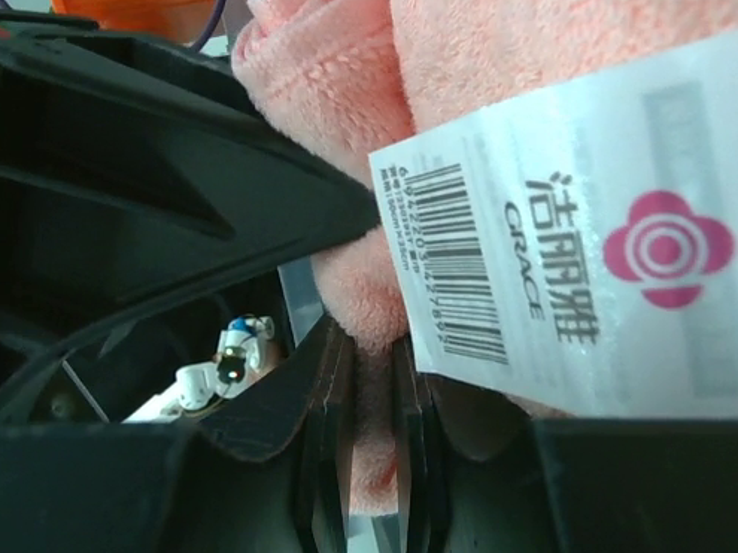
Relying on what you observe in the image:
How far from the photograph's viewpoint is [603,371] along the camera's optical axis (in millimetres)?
72

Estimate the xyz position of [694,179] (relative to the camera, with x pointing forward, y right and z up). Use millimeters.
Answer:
(60, 34, 10)

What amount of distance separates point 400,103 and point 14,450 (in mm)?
92

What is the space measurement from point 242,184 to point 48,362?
0.205ft

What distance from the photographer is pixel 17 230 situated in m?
0.133

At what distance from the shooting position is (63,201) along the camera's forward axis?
0.128 m

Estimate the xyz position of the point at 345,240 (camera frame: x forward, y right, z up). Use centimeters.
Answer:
(12.2, -0.5, 0.8)

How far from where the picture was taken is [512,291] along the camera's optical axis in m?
0.082

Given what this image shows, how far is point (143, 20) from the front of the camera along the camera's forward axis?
1112mm

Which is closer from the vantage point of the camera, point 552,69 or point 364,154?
point 552,69

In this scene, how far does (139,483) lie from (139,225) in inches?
4.17

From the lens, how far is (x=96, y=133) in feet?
0.400

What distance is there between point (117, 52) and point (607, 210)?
0.131 metres

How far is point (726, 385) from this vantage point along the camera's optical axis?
0.205 feet

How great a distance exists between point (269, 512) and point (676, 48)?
6.0cm

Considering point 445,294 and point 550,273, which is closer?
point 550,273

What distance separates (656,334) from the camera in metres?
0.066

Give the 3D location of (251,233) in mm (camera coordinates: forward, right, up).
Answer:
(125, -25, 9)

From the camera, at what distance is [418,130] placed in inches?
4.13

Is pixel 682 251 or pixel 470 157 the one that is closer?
pixel 682 251

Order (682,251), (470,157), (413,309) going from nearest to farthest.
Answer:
(682,251)
(470,157)
(413,309)

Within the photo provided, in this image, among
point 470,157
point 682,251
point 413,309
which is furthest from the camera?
point 413,309

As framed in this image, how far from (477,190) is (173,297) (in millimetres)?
76
